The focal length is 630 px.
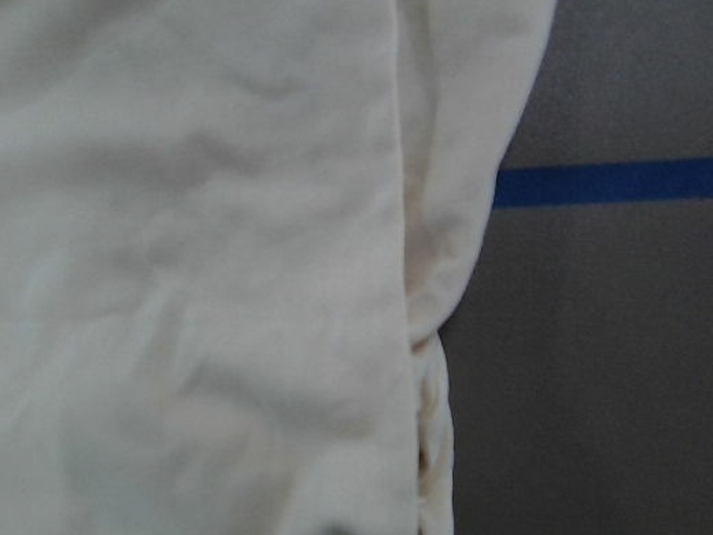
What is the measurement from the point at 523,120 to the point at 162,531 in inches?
5.67

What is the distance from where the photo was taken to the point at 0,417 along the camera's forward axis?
0.575 feet

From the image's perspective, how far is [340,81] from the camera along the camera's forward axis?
0.554 feet

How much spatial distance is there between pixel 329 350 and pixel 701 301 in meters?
0.093

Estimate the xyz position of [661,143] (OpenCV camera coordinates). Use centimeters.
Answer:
(7.6, -3.1, 16.1)

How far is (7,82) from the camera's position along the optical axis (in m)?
0.181

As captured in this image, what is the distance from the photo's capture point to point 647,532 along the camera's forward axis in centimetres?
15.6

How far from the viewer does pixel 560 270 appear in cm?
16.2

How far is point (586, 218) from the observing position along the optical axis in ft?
0.532

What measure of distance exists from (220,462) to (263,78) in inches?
4.04

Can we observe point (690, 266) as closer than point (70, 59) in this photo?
Yes

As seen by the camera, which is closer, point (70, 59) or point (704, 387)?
point (704, 387)

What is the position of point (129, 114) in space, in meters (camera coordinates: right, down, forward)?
(-0.062, -0.042, 0.174)

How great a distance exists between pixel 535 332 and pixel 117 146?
0.123m

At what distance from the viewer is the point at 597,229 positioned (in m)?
0.162

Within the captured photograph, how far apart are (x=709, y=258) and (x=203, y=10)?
14.4 cm

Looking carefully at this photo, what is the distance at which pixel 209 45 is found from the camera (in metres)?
0.170

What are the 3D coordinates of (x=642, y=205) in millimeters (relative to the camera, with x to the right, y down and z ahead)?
(71, -16, 161)

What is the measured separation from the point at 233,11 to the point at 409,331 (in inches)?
3.78

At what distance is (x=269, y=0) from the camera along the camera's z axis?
0.551 feet
